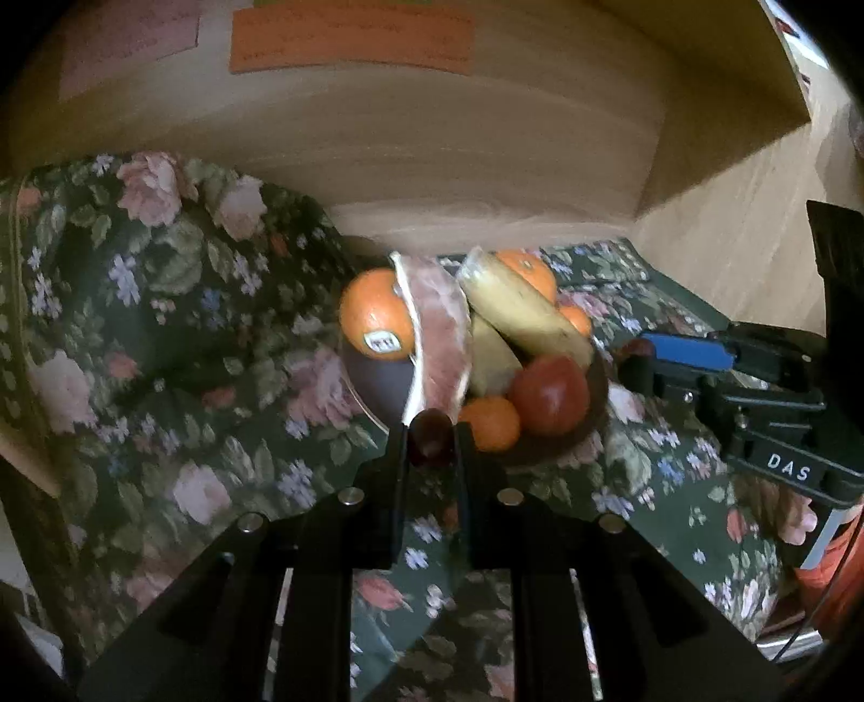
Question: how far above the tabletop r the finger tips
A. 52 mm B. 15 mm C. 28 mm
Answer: A.

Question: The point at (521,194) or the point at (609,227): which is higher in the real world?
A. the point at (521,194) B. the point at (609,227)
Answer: A.

